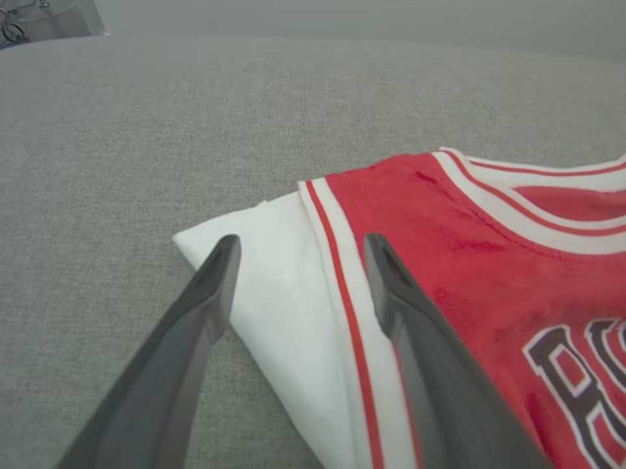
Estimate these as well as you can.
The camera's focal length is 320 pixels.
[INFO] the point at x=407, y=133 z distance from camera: 210 mm
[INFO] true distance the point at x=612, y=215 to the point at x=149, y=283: 242 mm
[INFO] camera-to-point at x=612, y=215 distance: 177 mm
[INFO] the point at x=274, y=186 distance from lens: 176 mm
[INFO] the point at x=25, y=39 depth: 883 mm
